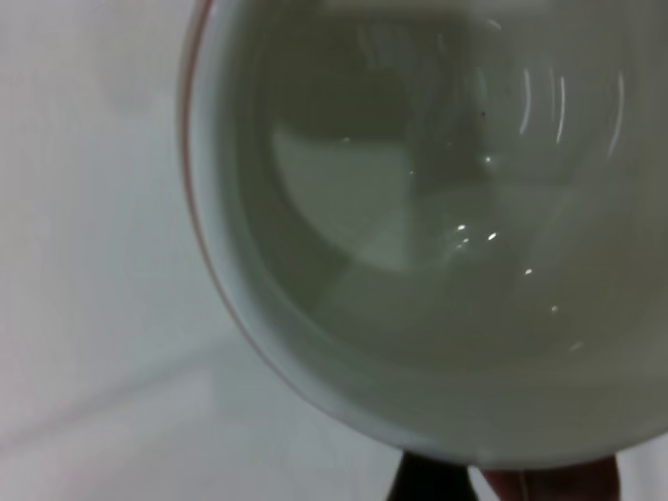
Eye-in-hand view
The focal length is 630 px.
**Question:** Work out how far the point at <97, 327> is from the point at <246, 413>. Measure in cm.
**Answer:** about 4.7cm

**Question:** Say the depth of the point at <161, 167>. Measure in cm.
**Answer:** about 15.5cm

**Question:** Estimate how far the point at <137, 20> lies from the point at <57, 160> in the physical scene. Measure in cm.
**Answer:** about 3.8cm

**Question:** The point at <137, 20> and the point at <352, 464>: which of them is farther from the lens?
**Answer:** the point at <352, 464>

